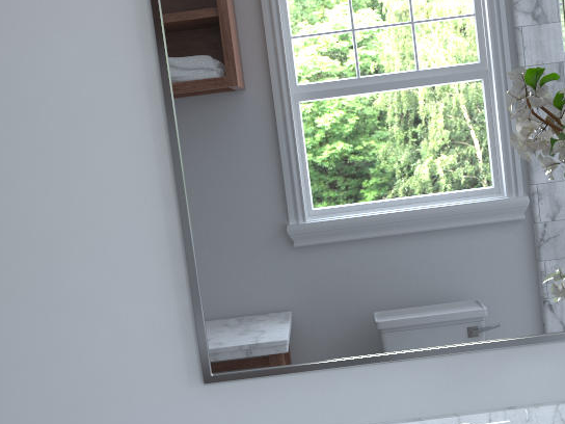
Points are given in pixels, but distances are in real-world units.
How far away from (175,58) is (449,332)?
65cm

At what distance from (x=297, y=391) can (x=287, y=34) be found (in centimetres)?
61

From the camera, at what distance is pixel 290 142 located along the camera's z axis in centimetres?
155

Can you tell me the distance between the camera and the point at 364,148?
5.08 ft

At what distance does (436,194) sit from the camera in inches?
61.0

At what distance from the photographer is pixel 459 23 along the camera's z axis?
1523 millimetres

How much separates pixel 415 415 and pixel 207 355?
382 millimetres

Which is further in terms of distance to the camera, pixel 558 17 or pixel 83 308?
pixel 83 308

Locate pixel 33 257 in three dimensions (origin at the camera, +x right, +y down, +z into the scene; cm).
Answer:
(-43, 8, 161)

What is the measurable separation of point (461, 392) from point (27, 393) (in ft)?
2.51

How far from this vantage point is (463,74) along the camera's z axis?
1530mm

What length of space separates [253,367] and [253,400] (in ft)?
0.24

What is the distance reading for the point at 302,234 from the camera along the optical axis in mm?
1563

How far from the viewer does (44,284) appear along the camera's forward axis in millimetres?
1615

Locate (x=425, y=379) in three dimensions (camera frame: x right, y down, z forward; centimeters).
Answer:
(25, 29, 160)

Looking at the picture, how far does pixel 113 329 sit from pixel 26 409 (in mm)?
212

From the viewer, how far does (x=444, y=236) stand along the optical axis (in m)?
1.55

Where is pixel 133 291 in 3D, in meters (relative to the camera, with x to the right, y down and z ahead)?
(-0.26, 0.14, 1.61)

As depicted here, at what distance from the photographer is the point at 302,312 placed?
158 cm
